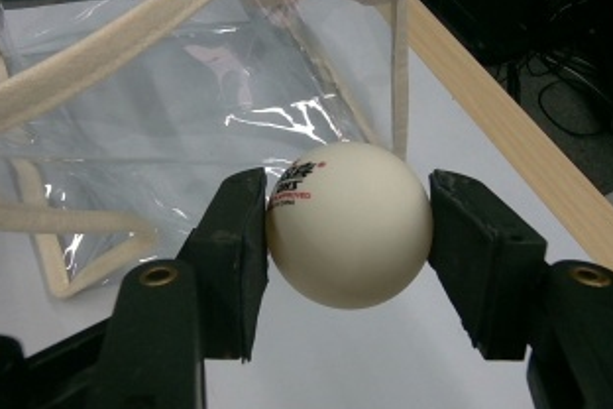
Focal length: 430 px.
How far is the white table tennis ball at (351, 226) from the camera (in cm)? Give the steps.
Actual span ≈ 3.5 cm
Endpoints: (268, 226), (431, 226)
Apparent span = 431 - 268 = 163 px
Depth = focal length · actual span / apparent span = 430 · 3.5 / 163 = 9.2 cm
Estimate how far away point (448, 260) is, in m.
0.09
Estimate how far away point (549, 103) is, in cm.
151.7
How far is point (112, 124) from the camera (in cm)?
31.0
